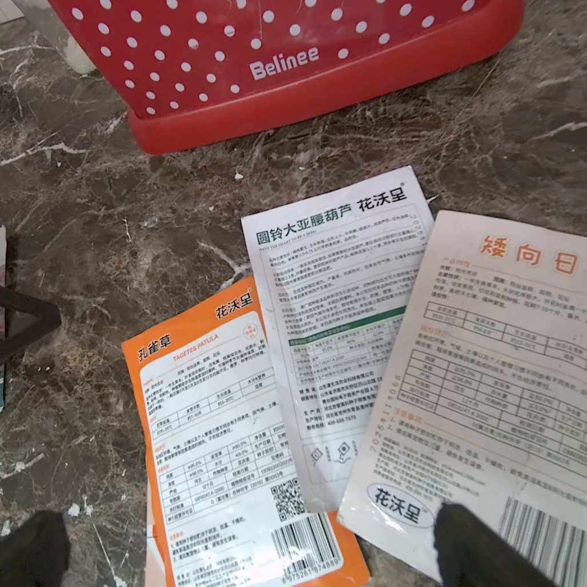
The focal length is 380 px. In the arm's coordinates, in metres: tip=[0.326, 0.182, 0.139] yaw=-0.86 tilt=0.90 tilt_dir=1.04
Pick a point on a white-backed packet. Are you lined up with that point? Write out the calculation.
White-backed packet: at (336, 336)
Going straight down, the gripper lands at: (336, 498)
Offset right in the picture ≈ 0.006 m
Offset up in the picture ≈ 0.079 m
Picture right, in the arm's axes = (cos(yaw), sin(yaw)) = (cos(-0.86), sin(-0.86)) = (0.652, -0.758)
Picture up, in the arm's axes = (-sin(yaw), cos(yaw)) = (0.758, 0.652)
Move = offset right × picture right + offset up × picture up = 0.006 × (0.652, -0.758) + 0.079 × (0.758, 0.652) = (0.064, 0.047) m
New position = tip + move = (0.326, 0.182) + (0.064, 0.047) = (0.390, 0.229) m
Length of the move = √(0.064² + 0.047²) = 0.079 m
Lined up (within 0.02 m)? 0.079 ≥ 0.02, so no
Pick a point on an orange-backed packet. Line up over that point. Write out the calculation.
Orange-backed packet: at (237, 442)
Going straight down, the gripper lands at: (336, 498)
Offset right in the picture ≈ -0.054 m
Offset up in the picture ≈ 0.025 m
Picture right, in the arm's axes = (cos(yaw), sin(yaw)) = (cos(-0.86), sin(-0.86)) = (0.652, -0.758)
Picture up, in the arm's axes = (-sin(yaw), cos(yaw)) = (0.758, 0.652)
Move = offset right × picture right + offset up × picture up = -0.054 × (0.652, -0.758) + 0.025 × (0.758, 0.652) = (-0.016, 0.057) m
New position = tip + move = (0.326, 0.182) + (-0.016, 0.057) = (0.310, 0.239) m
Length of the move = √((-0.016)² + 0.057²) = 0.059 m
Lined up before the move (within 0.02 m)? 0.059 ≥ 0.02, so no
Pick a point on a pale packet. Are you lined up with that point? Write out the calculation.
Pale packet: at (522, 384)
Going straight down, the gripper lands at: (336, 498)
Offset right in the picture ≈ 0.091 m
Offset up in the picture ≈ 0.048 m
Picture right, in the arm's axes = (cos(yaw), sin(yaw)) = (cos(-0.86), sin(-0.86)) = (0.652, -0.758)
Picture up, in the arm's axes = (-sin(yaw), cos(yaw)) = (0.758, 0.652)
Move = offset right × picture right + offset up × picture up = 0.091 × (0.652, -0.758) + 0.048 × (0.758, 0.652) = (0.096, -0.038) m
New position = tip + move = (0.326, 0.182) + (0.096, -0.038) = (0.422, 0.144) m
Length of the move = √(0.096² + (-0.038)²) = 0.103 m
Lined up (within 0.02 m)? 0.103 ≥ 0.02, so no
